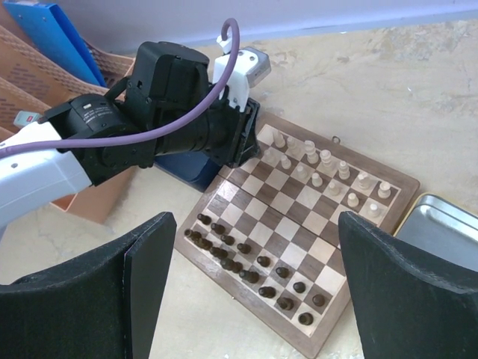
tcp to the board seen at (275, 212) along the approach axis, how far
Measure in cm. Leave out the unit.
20.3
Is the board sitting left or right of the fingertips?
right
